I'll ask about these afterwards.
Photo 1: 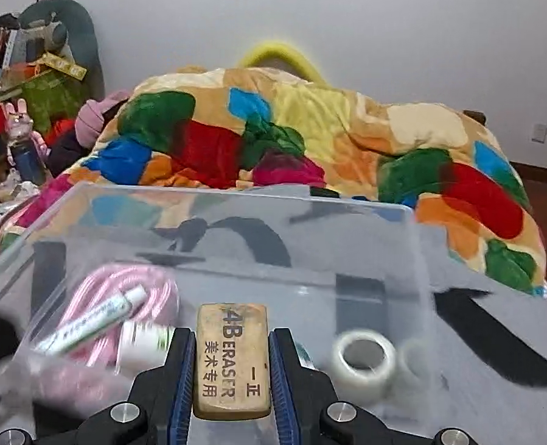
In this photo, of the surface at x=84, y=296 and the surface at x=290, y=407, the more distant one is the surface at x=84, y=296.
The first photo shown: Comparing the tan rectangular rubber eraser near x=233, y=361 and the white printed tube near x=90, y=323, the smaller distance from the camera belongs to the tan rectangular rubber eraser.
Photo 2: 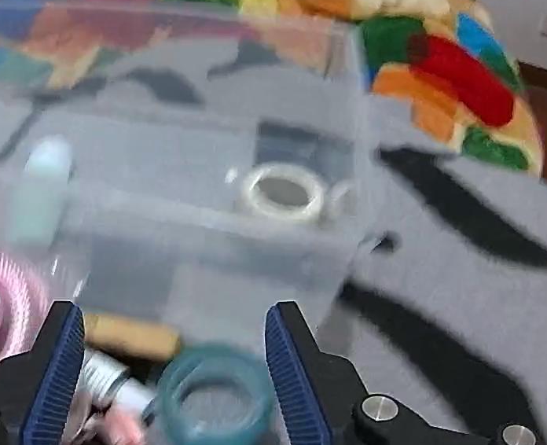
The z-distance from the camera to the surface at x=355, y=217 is 0.145 m.
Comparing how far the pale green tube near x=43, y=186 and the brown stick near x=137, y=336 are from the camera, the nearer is the pale green tube.
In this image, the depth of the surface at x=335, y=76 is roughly 0.248 m.
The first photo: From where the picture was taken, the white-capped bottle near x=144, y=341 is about 0.188 m away.
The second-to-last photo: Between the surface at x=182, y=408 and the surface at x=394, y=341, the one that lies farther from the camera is the surface at x=394, y=341.
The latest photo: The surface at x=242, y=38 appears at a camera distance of 0.251 m.
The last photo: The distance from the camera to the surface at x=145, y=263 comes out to 0.152 m.
